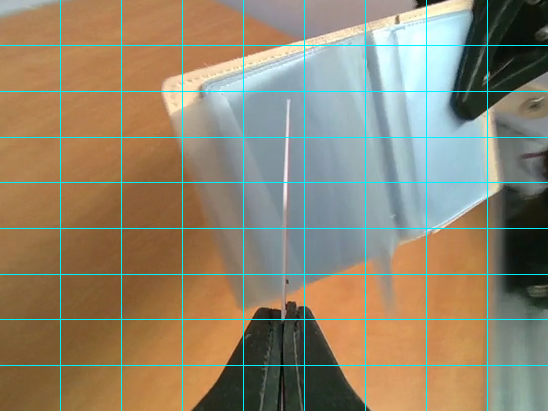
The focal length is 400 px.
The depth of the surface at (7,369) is 26.0 centimeters.
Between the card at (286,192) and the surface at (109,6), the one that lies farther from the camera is the surface at (109,6).
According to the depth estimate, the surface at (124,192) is 38.1 centimeters from the camera.
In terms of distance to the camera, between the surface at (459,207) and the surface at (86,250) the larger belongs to the surface at (86,250).
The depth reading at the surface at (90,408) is 25.7 centimeters.
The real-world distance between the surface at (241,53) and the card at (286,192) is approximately 53.0 centimeters.
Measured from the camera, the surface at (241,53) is 63.2 centimeters away.
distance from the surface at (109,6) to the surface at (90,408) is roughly 59.9 centimeters
